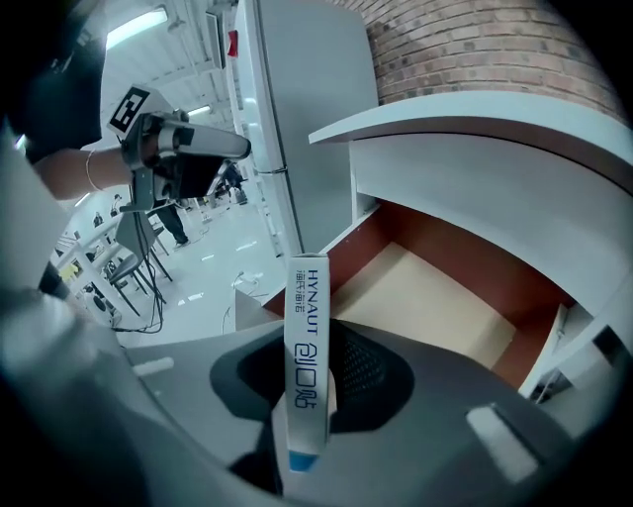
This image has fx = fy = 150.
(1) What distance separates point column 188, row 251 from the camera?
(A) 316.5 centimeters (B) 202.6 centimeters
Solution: B
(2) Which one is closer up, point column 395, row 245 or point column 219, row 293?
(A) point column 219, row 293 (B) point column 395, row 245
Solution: B
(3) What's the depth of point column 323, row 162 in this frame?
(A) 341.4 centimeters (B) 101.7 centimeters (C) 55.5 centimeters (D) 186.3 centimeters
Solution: C
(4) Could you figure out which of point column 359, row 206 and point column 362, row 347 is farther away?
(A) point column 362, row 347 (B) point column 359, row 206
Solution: B
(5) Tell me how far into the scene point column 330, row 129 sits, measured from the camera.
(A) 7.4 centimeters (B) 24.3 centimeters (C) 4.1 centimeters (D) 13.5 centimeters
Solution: D
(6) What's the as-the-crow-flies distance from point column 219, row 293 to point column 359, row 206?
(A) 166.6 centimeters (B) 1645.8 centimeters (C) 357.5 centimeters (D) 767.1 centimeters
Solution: A
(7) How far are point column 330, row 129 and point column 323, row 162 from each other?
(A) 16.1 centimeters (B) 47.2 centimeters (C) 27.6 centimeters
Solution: B
